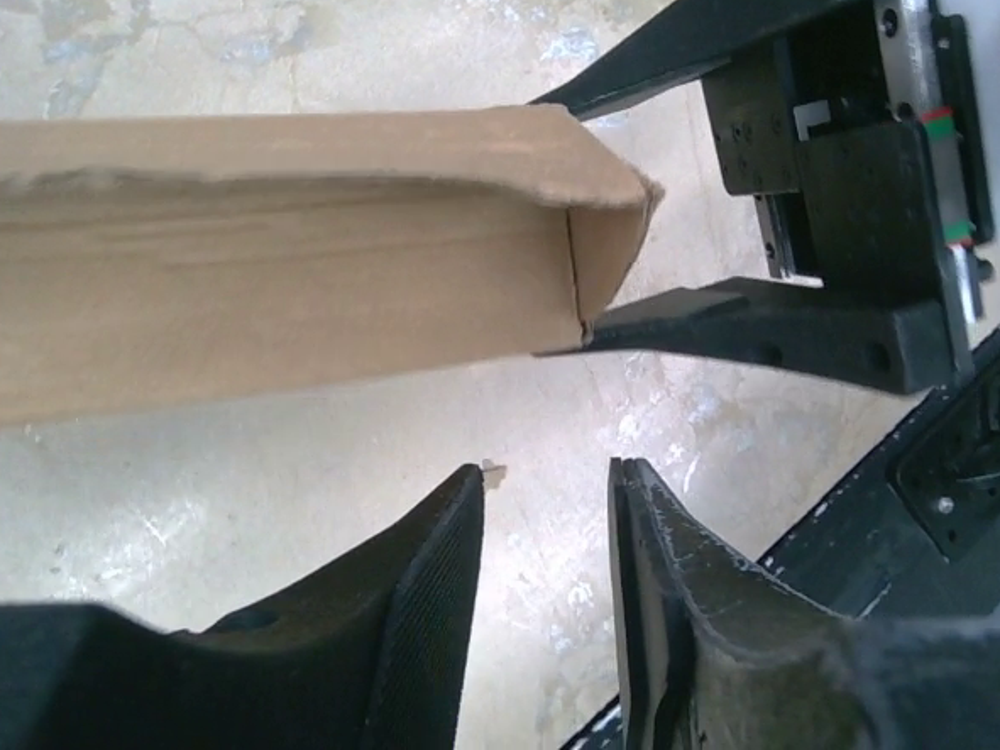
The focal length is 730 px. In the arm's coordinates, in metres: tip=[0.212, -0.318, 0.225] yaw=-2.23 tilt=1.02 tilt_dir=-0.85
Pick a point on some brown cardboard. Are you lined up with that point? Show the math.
Brown cardboard: at (122, 266)
Going straight down, the gripper lands at: (441, 461)
Gap right in the picture ≈ -0.087 m
Gap up in the picture ≈ 0.041 m
Picture right, in the arm's axes = (cos(yaw), sin(yaw)) = (cos(-2.23), sin(-2.23)) = (-0.612, -0.790)
Picture up, in the arm's axes = (-sin(yaw), cos(yaw)) = (0.790, -0.612)
Move = gap right · picture right + gap up · picture up = -0.087 · (-0.612, -0.790) + 0.041 · (0.790, -0.612) = (0.086, 0.044) m
Target = tip + move = (0.212, -0.318) + (0.086, 0.044) = (0.298, -0.274) m
Length of the move = √(0.086² + 0.044²) = 0.097 m
Lined up (within 0.02 m)? 0.097 ≥ 0.02, so no
